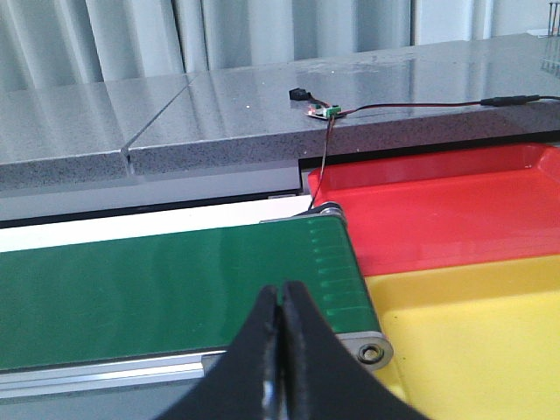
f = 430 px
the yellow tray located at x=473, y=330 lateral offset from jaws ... right: 15 centimetres
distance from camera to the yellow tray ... 34 centimetres
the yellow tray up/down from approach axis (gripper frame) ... down: 14 centimetres
